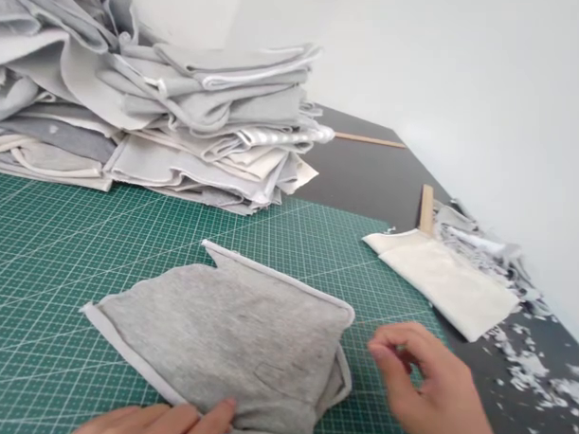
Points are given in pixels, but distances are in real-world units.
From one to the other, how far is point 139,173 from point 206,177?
0.278 feet

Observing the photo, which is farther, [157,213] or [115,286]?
[157,213]

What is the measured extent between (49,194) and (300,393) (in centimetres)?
37.3

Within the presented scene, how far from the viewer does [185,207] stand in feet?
1.249

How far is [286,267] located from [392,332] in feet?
0.493

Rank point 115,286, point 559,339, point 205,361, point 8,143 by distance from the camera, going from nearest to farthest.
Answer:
point 205,361 < point 115,286 < point 8,143 < point 559,339

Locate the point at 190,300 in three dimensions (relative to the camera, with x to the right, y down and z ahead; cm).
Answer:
(-9.9, 11.0, 27.0)

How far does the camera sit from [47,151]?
0.987 feet

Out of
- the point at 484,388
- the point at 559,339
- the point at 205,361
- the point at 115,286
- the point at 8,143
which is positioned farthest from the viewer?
the point at 559,339

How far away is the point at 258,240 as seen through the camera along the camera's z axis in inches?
15.35

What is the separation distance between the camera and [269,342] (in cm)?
25.6

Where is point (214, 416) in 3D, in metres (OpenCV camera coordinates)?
(-0.050, 0.178, 0.175)

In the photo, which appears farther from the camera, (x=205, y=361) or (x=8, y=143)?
(x=8, y=143)

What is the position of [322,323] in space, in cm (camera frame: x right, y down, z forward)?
(3.2, 14.4, 29.5)

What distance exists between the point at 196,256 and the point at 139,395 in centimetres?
17.8

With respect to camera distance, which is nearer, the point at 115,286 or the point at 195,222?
the point at 115,286

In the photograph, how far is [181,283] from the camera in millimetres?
282

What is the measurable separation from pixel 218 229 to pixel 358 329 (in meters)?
0.230

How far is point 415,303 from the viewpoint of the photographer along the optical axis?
427mm

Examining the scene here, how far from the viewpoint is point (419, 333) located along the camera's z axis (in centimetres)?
26.2

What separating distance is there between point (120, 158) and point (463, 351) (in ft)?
1.785

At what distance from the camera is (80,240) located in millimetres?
269

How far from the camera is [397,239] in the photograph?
51.5 centimetres
